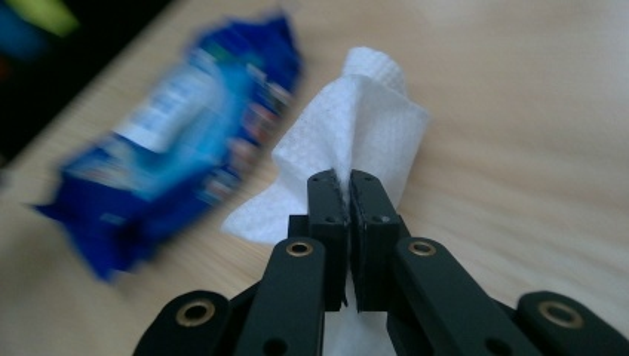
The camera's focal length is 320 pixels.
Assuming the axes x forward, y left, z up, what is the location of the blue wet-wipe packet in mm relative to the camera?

(202, 93, 8)

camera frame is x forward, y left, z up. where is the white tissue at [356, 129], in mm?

(120, -16, 18)

